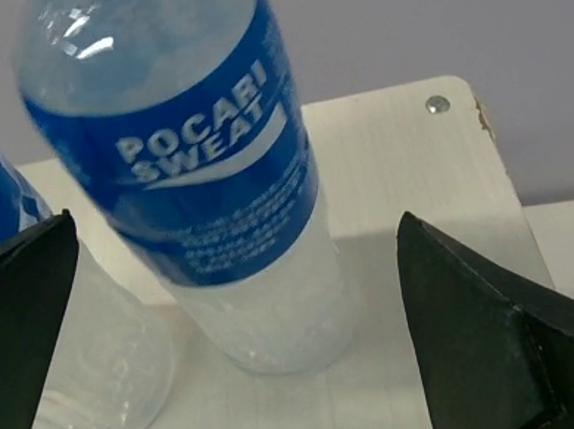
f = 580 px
Please find the distance between the short bottle at pixel column 156, row 84 and the gripper's fingertips. [mm] Reply in plain English. My estimate: 53 mm.
